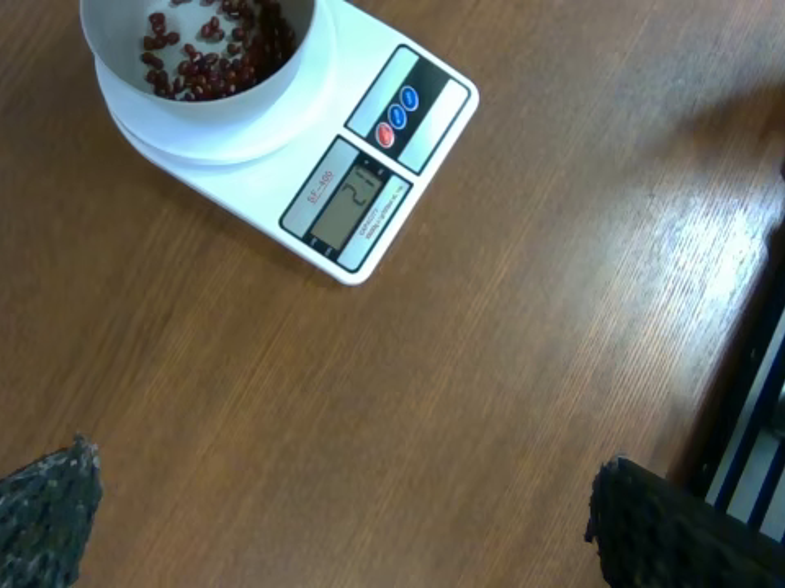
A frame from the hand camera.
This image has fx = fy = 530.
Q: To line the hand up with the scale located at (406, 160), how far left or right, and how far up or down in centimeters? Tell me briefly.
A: Shift it 3.2 centimetres right and 0.2 centimetres up.
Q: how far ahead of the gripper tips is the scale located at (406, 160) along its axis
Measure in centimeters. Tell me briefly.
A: It's 26.0 centimetres.
